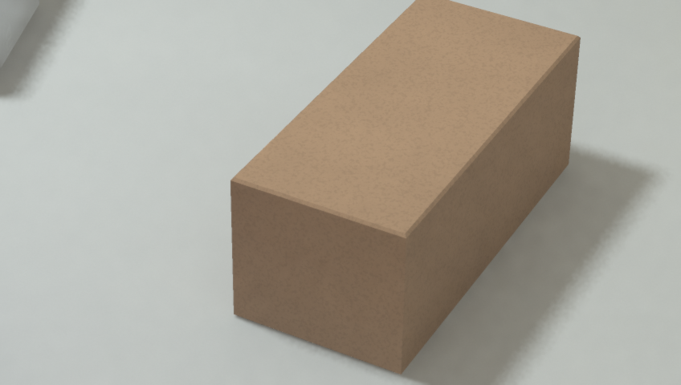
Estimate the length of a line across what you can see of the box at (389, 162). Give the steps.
Actual size ≈ 7.3 cm
Edges: (312, 100), (499, 249)
Apparent size = √((499 - 312)² + (249 - 100)²) = 239 px
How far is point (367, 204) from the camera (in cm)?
53.3
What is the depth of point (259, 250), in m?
0.55
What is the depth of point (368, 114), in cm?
56.9
